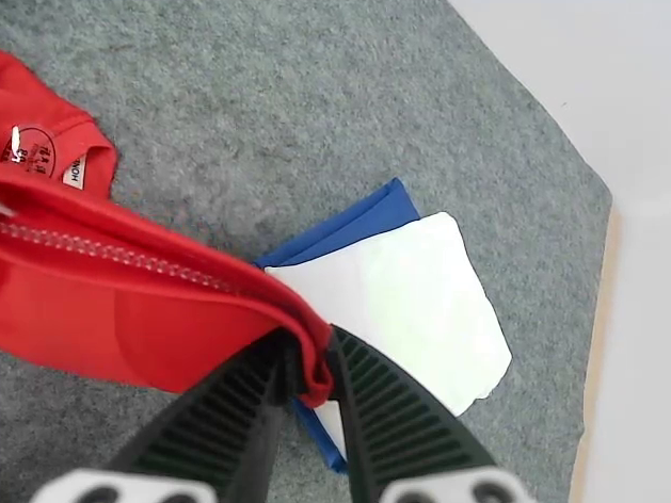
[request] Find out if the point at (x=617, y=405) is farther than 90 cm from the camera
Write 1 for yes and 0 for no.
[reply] 0
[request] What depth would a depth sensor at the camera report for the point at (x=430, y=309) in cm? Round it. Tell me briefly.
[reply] 29 cm or so.
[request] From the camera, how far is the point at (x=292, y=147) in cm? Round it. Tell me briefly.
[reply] Close to 29 cm.
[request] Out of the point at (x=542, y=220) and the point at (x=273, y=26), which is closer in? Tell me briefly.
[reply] Going with the point at (x=273, y=26).
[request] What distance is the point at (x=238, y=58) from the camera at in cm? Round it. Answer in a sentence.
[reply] The depth is 28 cm.
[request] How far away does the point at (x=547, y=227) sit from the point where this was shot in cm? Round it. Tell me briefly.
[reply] Approximately 43 cm.
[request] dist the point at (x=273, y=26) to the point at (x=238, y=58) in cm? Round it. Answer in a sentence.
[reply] They're about 4 cm apart.
